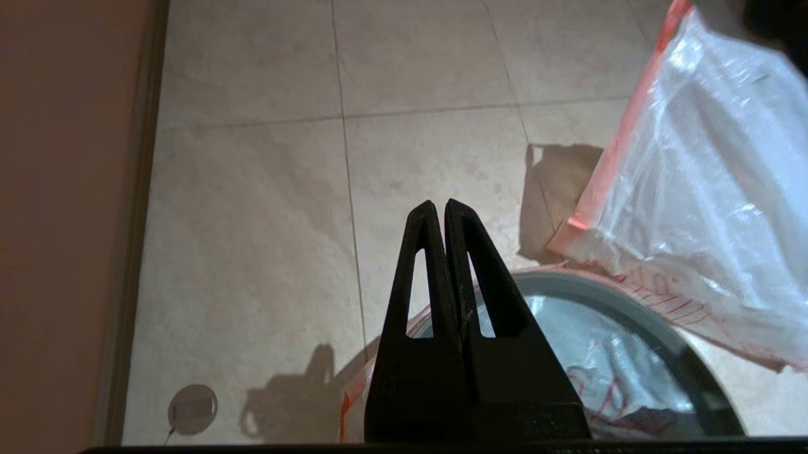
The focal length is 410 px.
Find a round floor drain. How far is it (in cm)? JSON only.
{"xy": [194, 405], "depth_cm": 52.4}
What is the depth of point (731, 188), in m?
0.422
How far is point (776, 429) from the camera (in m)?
0.538
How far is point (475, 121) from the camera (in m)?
0.738
